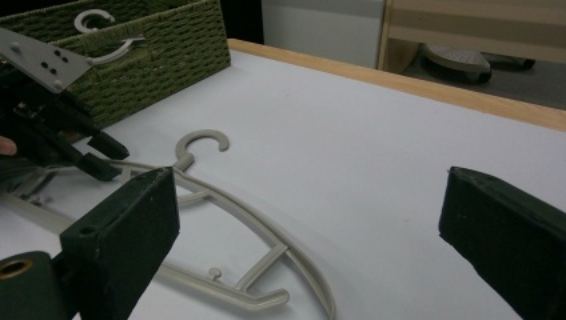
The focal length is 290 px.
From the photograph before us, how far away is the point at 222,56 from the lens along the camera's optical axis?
20.76 inches

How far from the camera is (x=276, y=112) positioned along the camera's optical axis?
16.23 inches

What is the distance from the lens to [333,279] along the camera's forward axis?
22.1 cm

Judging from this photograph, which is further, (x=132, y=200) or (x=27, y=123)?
(x=27, y=123)

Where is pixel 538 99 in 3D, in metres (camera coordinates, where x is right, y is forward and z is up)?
(1.260, 1.418, 0.297)

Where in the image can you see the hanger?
[260,220]

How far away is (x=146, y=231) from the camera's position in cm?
7.3

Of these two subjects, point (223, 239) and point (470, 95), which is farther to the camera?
point (470, 95)

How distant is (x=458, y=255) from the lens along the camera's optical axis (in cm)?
22.7

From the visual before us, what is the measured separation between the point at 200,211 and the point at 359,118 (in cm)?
23.5

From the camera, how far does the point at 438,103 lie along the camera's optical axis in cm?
39.7

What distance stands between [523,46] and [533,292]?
1.420 meters

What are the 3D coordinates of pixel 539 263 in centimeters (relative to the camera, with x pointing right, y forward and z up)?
(5.6, 6.3, -2.3)

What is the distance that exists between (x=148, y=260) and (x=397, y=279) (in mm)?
198

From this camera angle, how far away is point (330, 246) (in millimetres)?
243

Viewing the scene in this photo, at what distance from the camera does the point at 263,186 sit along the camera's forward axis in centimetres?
30.4

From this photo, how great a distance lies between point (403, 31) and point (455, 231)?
1480 mm
